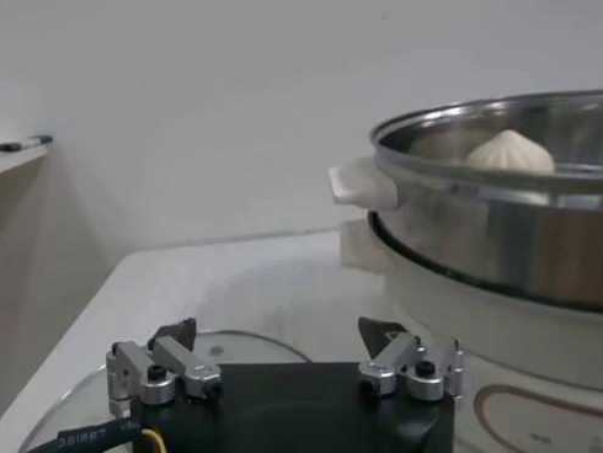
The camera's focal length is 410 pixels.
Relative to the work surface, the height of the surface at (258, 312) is zero centimetres.
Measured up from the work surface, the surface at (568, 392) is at nine centimetres.
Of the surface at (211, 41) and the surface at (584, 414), the surface at (211, 41) is higher.
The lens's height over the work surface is thirty centimetres.
